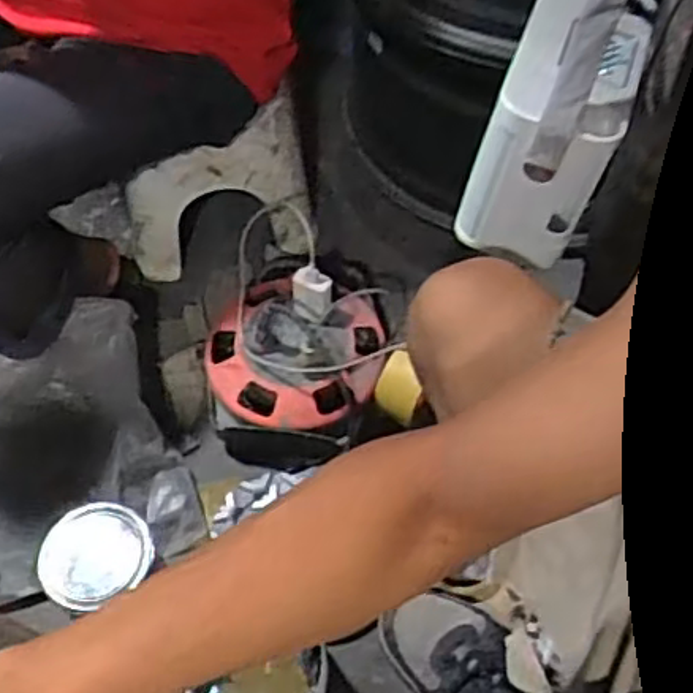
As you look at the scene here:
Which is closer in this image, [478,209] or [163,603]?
[163,603]

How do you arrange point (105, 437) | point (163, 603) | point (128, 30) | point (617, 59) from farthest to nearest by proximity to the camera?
point (105, 437) → point (128, 30) → point (617, 59) → point (163, 603)

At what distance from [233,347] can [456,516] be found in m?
0.61

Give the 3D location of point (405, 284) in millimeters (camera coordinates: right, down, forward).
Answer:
(78, -83, 1168)

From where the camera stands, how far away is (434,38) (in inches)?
35.83

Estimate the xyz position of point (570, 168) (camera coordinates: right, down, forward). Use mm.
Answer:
(176, -140, 696)

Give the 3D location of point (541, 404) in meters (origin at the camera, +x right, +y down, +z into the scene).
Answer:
(0.088, 0.026, 0.399)

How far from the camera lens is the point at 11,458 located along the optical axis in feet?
3.00

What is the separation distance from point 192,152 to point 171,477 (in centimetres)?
36.2

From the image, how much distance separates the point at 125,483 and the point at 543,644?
0.46 meters

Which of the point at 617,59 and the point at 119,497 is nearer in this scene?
the point at 617,59

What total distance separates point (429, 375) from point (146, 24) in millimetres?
426

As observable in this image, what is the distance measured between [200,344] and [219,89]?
12.65 inches

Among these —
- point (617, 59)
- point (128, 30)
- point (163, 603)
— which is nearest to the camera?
point (163, 603)

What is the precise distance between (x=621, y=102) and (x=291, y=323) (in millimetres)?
433

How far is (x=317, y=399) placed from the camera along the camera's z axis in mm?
945

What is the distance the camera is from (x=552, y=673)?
0.66 m

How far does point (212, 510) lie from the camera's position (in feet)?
3.09

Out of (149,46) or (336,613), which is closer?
(336,613)

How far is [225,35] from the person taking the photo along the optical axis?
84.4 centimetres

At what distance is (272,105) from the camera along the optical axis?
3.303 ft

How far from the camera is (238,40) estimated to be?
0.85 meters

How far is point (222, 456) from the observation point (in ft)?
3.24
